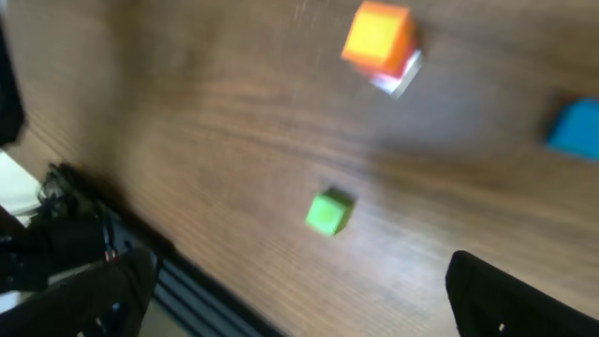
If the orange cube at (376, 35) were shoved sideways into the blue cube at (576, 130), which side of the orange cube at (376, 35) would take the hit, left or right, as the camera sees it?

Right.

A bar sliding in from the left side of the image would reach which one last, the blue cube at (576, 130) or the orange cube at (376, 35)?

The blue cube.

